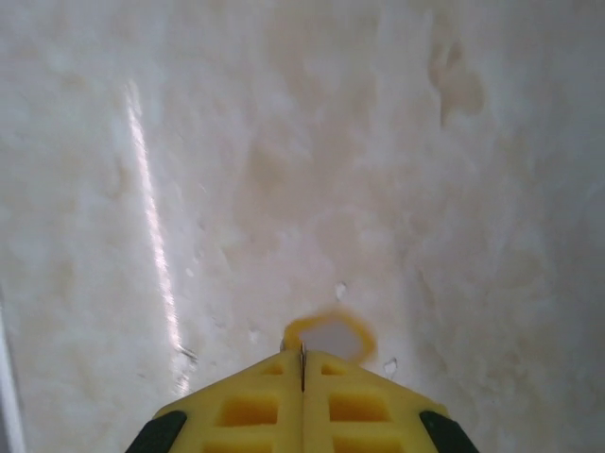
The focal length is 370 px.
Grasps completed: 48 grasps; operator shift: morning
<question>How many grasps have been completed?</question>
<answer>48 grasps have been completed.</answer>
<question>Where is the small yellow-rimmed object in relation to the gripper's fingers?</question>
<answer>just beyond the fingertips</answer>
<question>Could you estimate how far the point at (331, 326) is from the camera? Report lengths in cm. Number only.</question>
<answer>20.6</answer>
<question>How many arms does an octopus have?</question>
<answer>An octopus has eight arms.</answer>
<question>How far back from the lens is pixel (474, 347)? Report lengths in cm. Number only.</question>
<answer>20.3</answer>
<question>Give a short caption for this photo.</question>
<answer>Gripper over a pale marbled surface</answer>
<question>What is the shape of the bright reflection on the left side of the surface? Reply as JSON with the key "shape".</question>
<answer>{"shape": "long thin streak"}</answer>
